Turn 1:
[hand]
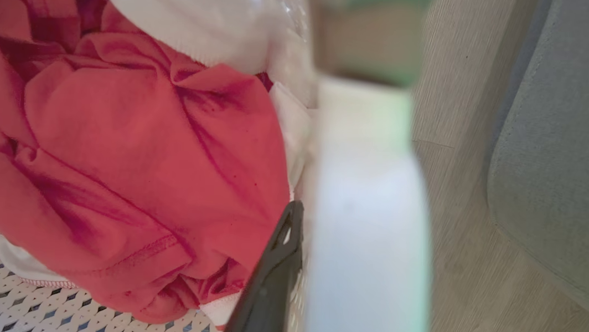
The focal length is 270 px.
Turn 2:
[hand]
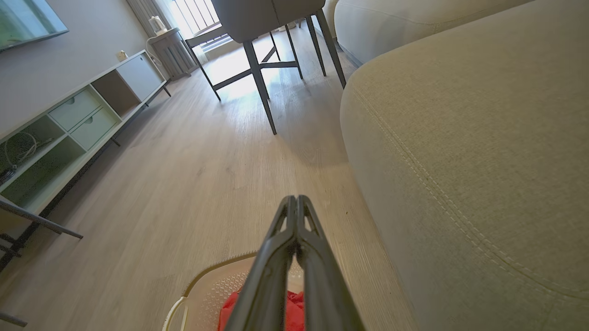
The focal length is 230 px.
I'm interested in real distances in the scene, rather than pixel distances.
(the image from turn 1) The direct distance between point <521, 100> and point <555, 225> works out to 4.6 in.
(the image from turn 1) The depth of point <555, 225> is 7.1 in.
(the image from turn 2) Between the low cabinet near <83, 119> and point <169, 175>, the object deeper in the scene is the low cabinet near <83, 119>.
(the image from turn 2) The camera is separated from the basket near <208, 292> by 18.2 in.
